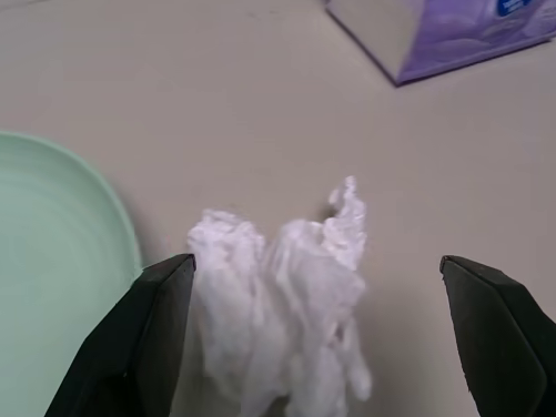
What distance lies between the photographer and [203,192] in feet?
0.714

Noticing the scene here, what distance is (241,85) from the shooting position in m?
0.263

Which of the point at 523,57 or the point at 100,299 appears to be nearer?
the point at 100,299

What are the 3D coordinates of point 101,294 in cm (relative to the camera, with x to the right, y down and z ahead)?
(-6.9, 3.4, 16.8)

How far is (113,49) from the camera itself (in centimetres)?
28.7

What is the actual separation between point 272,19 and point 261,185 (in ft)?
0.472

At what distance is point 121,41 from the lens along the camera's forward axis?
0.291 meters

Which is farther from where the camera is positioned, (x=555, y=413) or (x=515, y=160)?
(x=515, y=160)

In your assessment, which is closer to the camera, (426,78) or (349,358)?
(349,358)

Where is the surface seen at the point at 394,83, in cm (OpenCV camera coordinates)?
(6.9, -7.4, 26.0)

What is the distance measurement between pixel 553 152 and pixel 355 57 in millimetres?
125

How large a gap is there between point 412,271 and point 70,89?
8.81 inches

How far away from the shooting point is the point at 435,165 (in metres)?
0.223

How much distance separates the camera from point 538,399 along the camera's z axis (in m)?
0.072

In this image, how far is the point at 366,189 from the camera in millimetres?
216

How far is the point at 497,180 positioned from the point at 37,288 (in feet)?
0.716

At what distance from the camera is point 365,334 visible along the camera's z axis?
0.572 ft

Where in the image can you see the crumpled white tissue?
(282,306)
